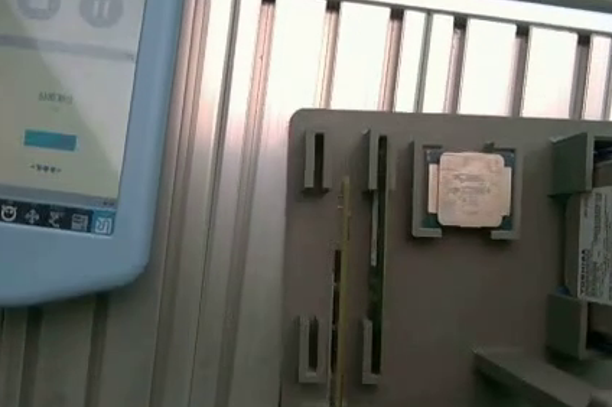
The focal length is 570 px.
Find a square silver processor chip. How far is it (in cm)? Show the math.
Pixel: (475, 181)
Edges: (472, 227), (475, 152)
Size in the image = √((475 − 472)² + (227 − 152)²) = 75 px
Physical size ≈ 4.4 cm
Depth = focal length × physical size / size in the image = 570 × 4.4 / 75 = 33.4 cm
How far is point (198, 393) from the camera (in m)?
0.347
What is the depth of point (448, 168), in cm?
33.1
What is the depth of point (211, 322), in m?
0.347
